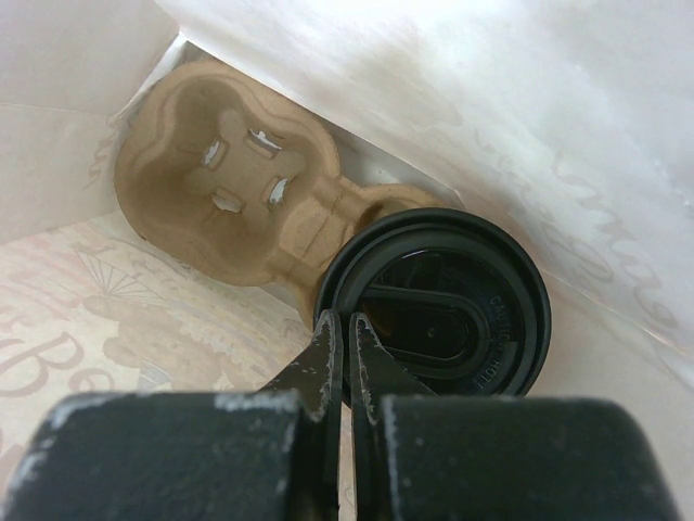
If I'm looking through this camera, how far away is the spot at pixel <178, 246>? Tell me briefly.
Seen from the camera, the spot at pixel <178, 246> lies at a depth of 227 mm.
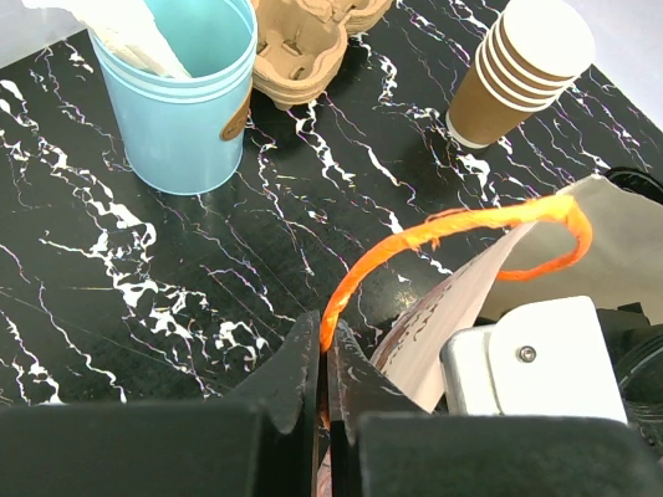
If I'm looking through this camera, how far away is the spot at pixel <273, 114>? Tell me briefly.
Seen from the camera, the spot at pixel <273, 114> lies at a depth of 492 mm.
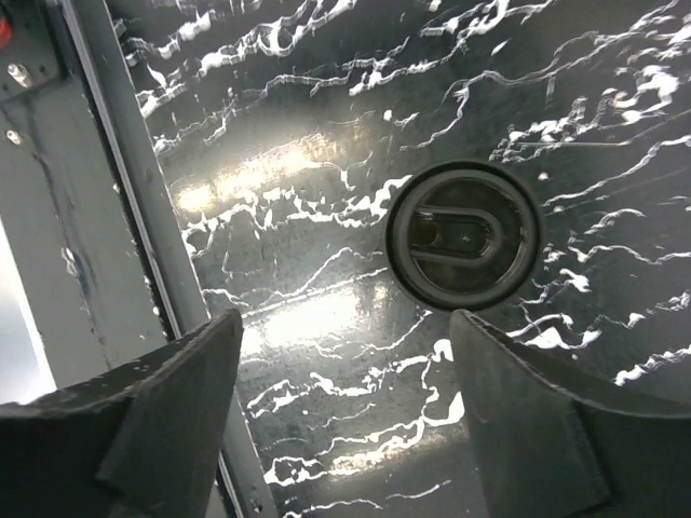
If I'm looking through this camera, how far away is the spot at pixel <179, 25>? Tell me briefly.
Seen from the camera, the spot at pixel <179, 25> lies at a depth of 353 mm.
